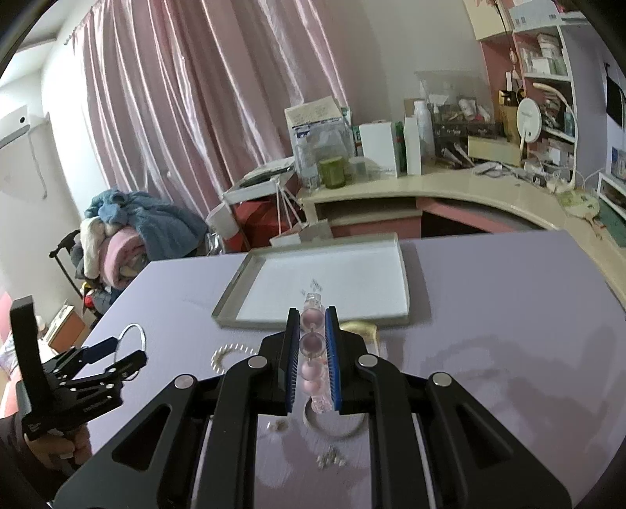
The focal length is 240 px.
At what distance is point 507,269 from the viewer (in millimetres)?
299

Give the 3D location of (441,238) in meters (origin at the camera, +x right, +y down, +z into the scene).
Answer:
(0.245, -0.031, 0.413)

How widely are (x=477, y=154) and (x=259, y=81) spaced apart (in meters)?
0.944

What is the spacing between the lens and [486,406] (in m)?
0.164

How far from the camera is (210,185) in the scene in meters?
1.149

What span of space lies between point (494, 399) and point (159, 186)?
162.6 centimetres

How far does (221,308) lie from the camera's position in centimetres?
38.1

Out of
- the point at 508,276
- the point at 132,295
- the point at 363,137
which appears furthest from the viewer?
the point at 363,137

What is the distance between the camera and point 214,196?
1.185m

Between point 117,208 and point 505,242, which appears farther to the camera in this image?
point 117,208

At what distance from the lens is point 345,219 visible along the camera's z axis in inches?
30.96

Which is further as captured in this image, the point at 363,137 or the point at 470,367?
the point at 363,137

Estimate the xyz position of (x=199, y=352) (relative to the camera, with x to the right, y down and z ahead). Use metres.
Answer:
(-0.179, 0.155, 0.331)

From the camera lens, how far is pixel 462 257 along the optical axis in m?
0.356

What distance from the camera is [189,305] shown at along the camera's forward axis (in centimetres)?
43.8

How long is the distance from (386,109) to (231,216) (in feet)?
2.608

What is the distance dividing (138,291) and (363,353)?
69.0 cm
